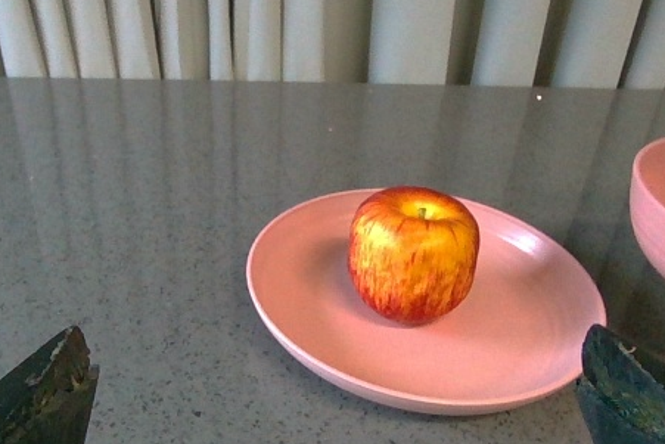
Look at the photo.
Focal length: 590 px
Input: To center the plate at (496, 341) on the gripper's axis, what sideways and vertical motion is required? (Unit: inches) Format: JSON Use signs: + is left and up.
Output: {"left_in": -4.4, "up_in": -5.9}
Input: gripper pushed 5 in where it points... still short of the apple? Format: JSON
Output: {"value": true}
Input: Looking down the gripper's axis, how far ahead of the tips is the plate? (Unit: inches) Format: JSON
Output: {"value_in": 6.4}
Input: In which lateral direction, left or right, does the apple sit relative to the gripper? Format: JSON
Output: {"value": "right"}
